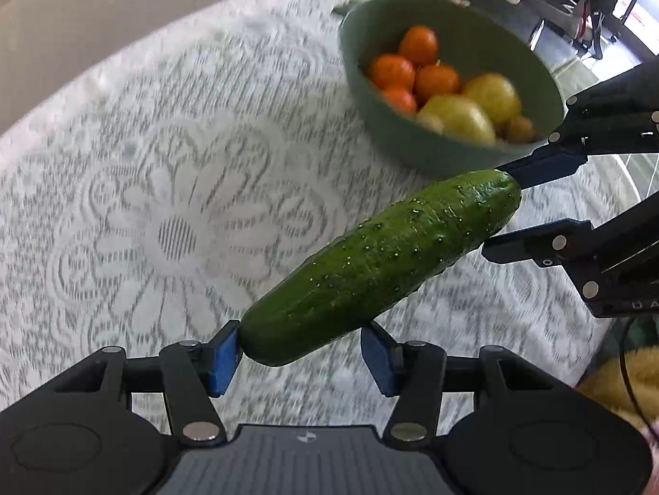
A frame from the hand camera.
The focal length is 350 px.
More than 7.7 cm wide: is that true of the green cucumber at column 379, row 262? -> Nope.
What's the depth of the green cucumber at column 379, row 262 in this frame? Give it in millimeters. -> 135
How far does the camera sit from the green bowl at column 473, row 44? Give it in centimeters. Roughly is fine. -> 29
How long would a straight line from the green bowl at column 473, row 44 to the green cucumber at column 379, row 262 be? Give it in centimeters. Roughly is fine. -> 30
